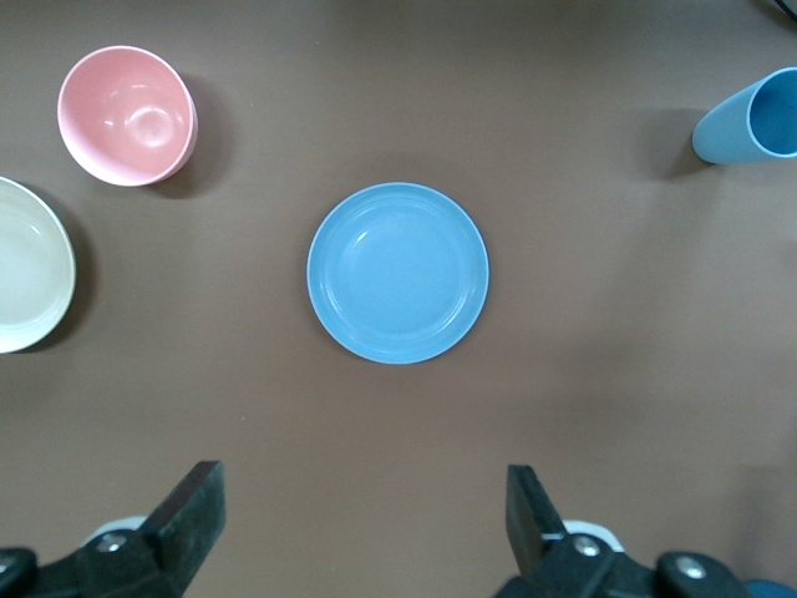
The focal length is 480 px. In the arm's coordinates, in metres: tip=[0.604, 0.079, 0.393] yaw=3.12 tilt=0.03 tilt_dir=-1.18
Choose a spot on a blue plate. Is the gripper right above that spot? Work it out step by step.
Blue plate: pixel (396, 264)
Spot straight below the gripper: (393, 322)
Offset right in the picture ≈ 0.005 m
Offset up in the picture ≈ 0.066 m
Picture right, in the arm's axes = (cos(yaw), sin(yaw)) = (cos(3.12), sin(3.12)) = (-1.000, 0.022)
Picture up, in the arm's axes = (-sin(yaw), cos(yaw)) = (-0.022, -1.000)
Move = offset right · picture right + offset up · picture up = 0.005 · (-1.000, 0.022) + 0.066 · (-0.022, -1.000) = (-0.006, -0.066) m
New position = tip + move = (0.604, 0.079) + (-0.006, -0.066) = (0.598, 0.013) m
Distance to move = √((-0.006)² + (-0.066)²) = 0.066 m
Lined up (within 0.02 m)? 0.066 ≥ 0.02, so no
